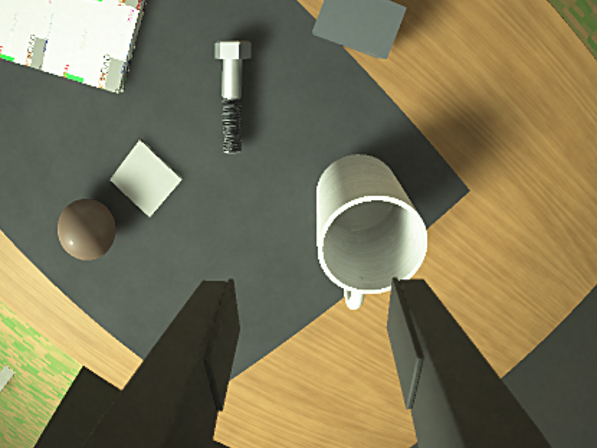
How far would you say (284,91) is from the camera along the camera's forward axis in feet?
1.018

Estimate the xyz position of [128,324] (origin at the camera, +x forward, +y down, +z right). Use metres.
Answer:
(0.418, 0.117, -0.191)

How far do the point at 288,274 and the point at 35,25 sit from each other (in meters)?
0.337

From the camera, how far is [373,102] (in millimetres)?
311

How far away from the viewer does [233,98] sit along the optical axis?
0.295m

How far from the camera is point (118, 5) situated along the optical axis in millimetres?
273

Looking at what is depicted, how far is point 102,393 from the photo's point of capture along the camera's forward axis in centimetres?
150.1

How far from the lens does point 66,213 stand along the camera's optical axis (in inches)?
12.38

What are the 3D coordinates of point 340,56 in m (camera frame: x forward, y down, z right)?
(0.297, -0.132, 0.033)

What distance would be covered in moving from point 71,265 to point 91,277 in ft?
0.088

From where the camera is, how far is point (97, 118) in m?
0.324

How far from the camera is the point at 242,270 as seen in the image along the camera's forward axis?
380 millimetres

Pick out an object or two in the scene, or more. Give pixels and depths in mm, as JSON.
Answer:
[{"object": "tile", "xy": [146, 177], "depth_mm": 340}, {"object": "mug", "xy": [366, 228], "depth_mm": 353}, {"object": "block", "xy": [358, 19], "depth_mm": 238}, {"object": "bolt", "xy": [232, 90], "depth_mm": 292}, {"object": "ball", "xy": [87, 229], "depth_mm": 314}]
